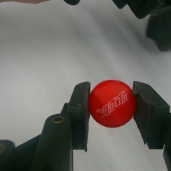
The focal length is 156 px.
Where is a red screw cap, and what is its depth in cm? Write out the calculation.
Location: (111, 103)
Opposite edges: (112, 80), (112, 127)
Size in the image = 127 - 80 = 47 px
Actual size ≈ 2.7 cm
Depth = focal length · actual size / size in the image = 156 · 2.7 / 47 = 9.0 cm
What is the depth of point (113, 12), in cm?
22.3
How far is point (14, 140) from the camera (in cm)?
19.0
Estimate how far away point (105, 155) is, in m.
0.18
